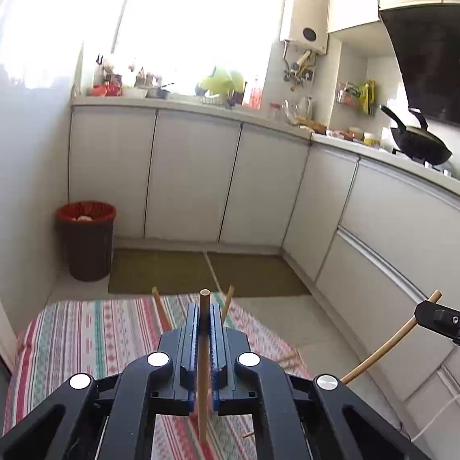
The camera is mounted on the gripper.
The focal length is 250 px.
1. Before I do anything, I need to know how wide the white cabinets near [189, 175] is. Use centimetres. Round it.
38 cm
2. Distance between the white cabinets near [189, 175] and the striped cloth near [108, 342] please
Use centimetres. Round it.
88 cm
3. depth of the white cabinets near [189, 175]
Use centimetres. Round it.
115 cm
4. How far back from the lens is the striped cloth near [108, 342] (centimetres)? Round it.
47 cm
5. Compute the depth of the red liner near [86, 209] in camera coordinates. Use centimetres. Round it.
105 cm
